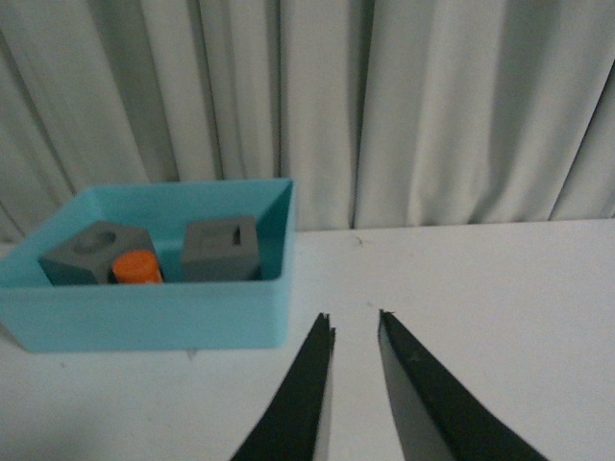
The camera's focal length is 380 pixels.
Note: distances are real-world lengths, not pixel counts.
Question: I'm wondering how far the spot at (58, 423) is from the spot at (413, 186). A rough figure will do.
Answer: Around 53 cm.

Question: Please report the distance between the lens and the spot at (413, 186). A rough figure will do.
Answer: The spot at (413, 186) sits about 59 cm away.

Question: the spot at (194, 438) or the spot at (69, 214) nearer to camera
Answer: The spot at (194, 438) sits closer.

